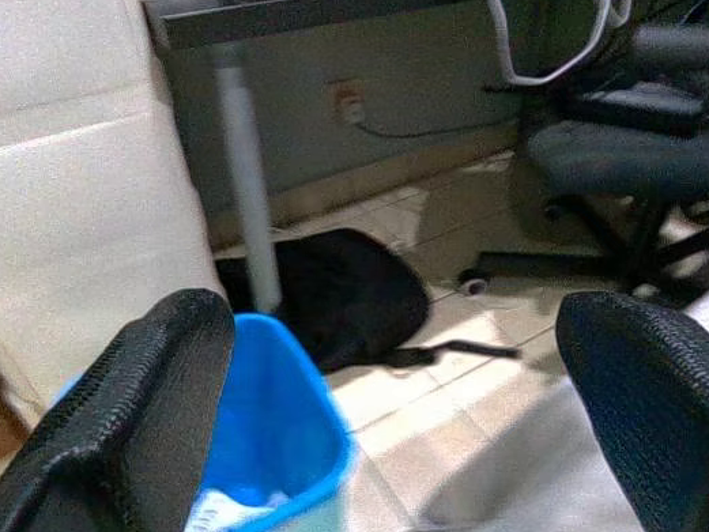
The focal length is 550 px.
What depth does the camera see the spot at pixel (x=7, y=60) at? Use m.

0.542 metres

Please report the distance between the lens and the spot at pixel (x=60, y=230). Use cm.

64.2 centimetres

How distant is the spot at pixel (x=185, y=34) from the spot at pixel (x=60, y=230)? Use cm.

26.8 centimetres

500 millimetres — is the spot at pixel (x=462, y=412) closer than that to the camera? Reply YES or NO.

NO

